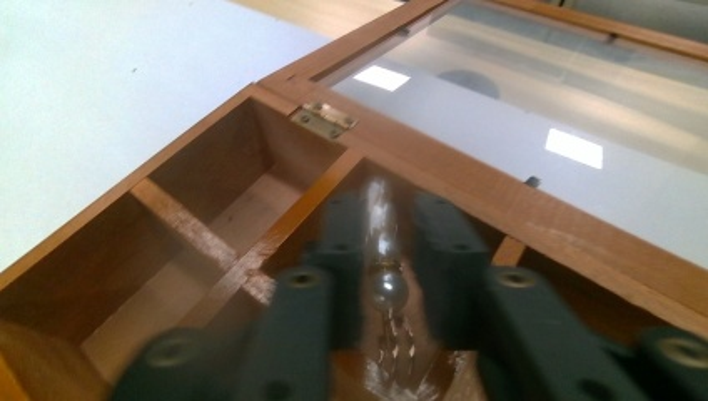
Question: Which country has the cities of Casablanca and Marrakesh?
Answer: Casablanca and Marrakesh are in Morocco.

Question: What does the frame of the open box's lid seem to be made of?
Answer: The lid's frame seems to be made of wood.

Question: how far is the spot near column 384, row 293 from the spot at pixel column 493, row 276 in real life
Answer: 26 millimetres

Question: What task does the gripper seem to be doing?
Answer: It seems to be picking up or placing a small shiny item in a compartment of a wooden box.

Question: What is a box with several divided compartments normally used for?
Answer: It is normally used for storing and sorting small items.

